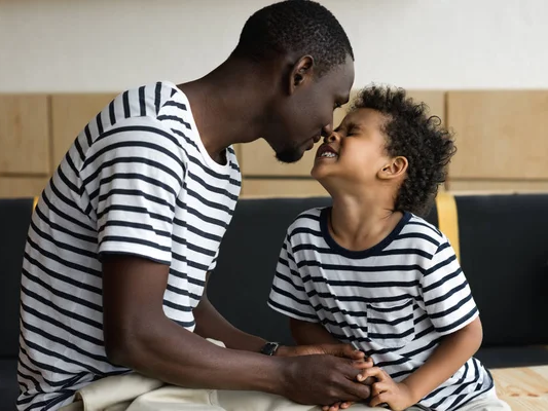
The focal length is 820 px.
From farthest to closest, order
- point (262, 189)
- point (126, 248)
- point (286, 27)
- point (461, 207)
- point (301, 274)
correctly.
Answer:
1. point (262, 189)
2. point (461, 207)
3. point (301, 274)
4. point (286, 27)
5. point (126, 248)

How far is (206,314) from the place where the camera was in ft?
5.67

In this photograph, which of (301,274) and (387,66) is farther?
(387,66)

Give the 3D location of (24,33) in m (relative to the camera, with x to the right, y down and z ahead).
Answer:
(-1.23, -0.84, 3.98)

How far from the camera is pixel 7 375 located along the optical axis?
2.26 meters

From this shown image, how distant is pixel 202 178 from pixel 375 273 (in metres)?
0.41

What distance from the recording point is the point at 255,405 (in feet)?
4.84

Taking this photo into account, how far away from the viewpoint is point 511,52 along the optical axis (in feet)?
12.4

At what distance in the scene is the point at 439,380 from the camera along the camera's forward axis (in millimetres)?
1535

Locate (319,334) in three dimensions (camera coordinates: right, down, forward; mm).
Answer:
(94, 270, 1704)

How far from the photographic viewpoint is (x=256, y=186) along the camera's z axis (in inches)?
147

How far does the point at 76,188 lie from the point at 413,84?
272 cm

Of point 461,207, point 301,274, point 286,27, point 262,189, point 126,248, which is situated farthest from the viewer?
point 262,189

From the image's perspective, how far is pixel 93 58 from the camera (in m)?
3.94

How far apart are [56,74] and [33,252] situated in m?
2.74

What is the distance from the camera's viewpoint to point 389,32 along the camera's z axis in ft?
12.5

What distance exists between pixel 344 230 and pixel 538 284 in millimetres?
1091

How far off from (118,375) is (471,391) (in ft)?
2.34

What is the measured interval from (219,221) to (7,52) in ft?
9.45

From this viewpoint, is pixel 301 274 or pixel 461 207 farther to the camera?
pixel 461 207

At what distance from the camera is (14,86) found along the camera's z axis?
4.01 m

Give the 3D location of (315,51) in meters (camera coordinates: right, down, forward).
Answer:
(0.07, -0.27, 1.43)

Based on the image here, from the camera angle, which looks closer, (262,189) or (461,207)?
(461,207)
